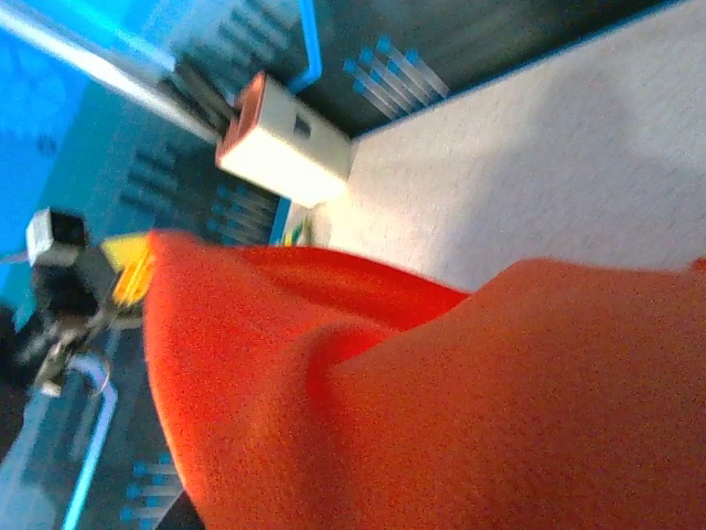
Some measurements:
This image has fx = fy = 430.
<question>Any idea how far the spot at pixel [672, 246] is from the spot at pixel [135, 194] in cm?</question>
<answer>79.7 centimetres</answer>
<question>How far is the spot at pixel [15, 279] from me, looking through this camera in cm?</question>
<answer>65.5 centimetres</answer>
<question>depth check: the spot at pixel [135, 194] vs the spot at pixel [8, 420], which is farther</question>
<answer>the spot at pixel [135, 194]</answer>
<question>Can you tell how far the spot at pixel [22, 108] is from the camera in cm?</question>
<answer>67.7 centimetres</answer>
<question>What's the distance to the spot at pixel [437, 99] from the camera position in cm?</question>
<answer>68.7 centimetres</answer>
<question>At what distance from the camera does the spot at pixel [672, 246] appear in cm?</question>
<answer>37.6 centimetres</answer>
